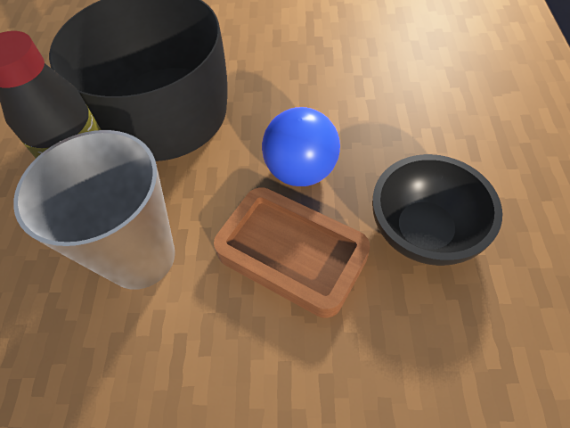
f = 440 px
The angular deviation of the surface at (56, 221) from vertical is 9 deg.
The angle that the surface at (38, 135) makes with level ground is 89 deg.
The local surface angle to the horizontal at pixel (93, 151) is 82 deg.
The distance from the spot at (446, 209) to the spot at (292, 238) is 0.11 metres.
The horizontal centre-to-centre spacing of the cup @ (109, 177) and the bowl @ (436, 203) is 0.20 metres.
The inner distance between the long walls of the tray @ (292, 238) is 0.04 metres.
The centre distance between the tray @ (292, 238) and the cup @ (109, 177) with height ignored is 0.11 metres.
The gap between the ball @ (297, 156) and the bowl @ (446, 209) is 0.03 metres.
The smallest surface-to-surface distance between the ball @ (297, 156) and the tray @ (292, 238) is 0.01 metres.
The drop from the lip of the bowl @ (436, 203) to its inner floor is 0.03 metres.
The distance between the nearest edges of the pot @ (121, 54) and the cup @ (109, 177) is 0.04 metres.
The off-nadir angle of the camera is 32 deg.
